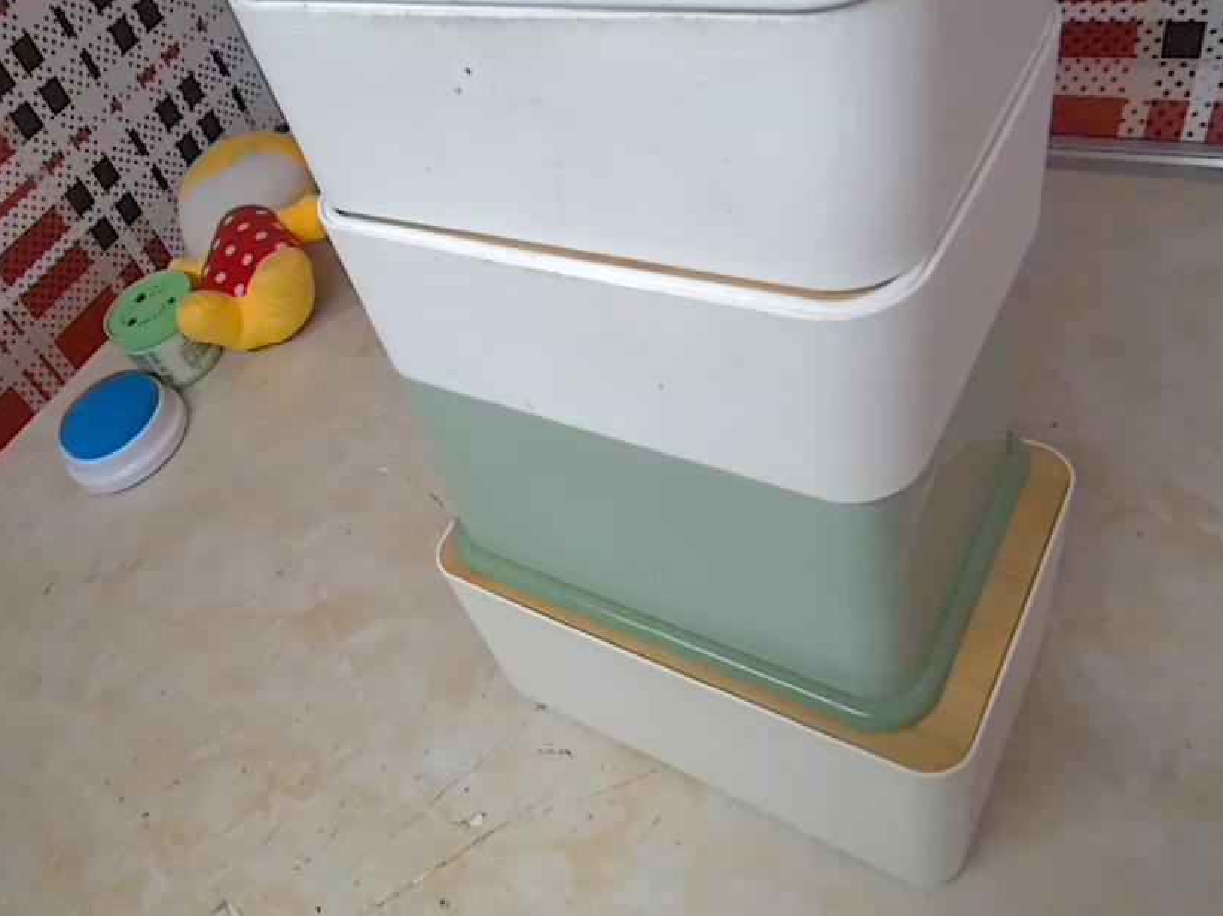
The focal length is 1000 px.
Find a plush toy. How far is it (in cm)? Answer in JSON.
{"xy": [247, 186], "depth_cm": 72.8}
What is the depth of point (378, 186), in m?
0.274
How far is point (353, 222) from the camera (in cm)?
29.1
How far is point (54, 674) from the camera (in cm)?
59.0
